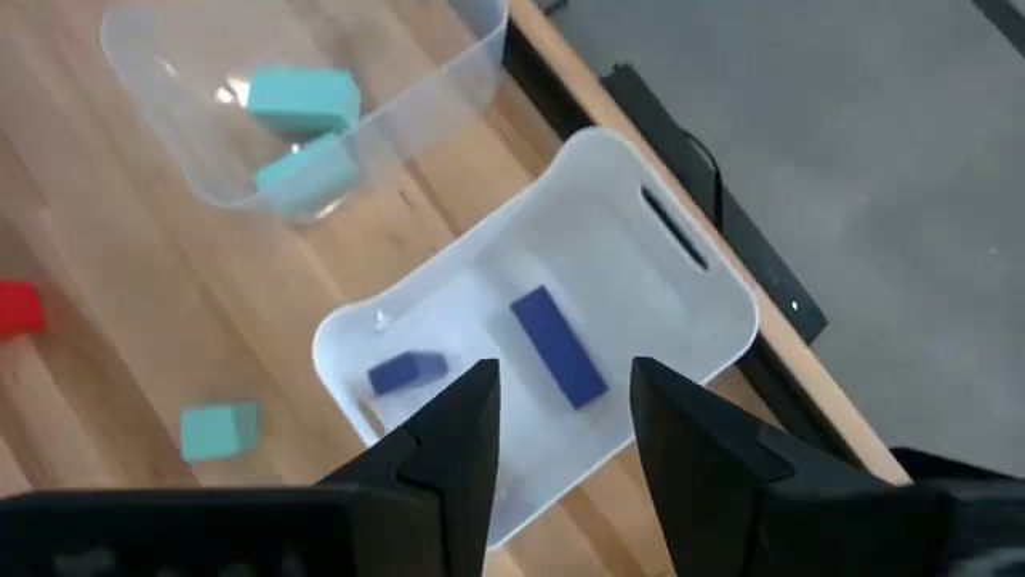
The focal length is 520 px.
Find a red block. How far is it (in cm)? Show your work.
Pixel: (20, 295)
Edges: (22, 282), (22, 334)
Size in the image = 334 - 282 = 52 px
Physical size ≈ 3.3 cm
Distance = focal length · physical size / size in the image = 520 · 3.3 / 52 = 33.0 cm
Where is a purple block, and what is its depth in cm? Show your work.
Pixel: (542, 321)
Edges: (527, 294), (591, 399)
Size in the image = √((591 - 527)² + (399 - 294)²) = 123 px
Physical size ≈ 7.5 cm
Distance = focal length · physical size / size in the image = 520 · 7.5 / 123 = 31.7 cm
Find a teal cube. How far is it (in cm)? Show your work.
Pixel: (218, 425)
Edges: (217, 406), (222, 457)
Size in the image = √((222 - 217)² + (457 - 406)²) = 51 px
Physical size ≈ 3.0 cm
Distance = focal length · physical size / size in the image = 520 · 3.0 / 51 = 30.6 cm
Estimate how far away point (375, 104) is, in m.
0.356
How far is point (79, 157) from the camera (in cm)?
35.3
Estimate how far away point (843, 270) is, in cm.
121.5
